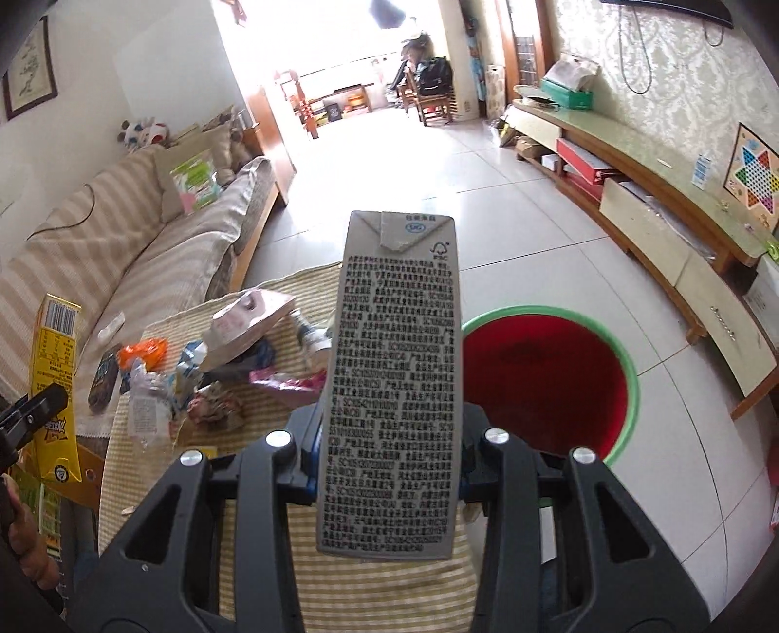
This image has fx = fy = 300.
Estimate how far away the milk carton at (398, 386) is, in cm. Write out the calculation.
Physical size: about 3.7 cm
Opposite edges: (326, 383), (461, 390)
Apparent size = sqrt((461 - 326)^2 + (390 - 383)^2) = 135 px
Distance from the camera = focal length * physical size / apparent size = 300 * 3.7 / 135 = 8.2 cm
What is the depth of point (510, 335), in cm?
38.4
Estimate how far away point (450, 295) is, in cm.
9.0
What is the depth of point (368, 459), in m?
0.069
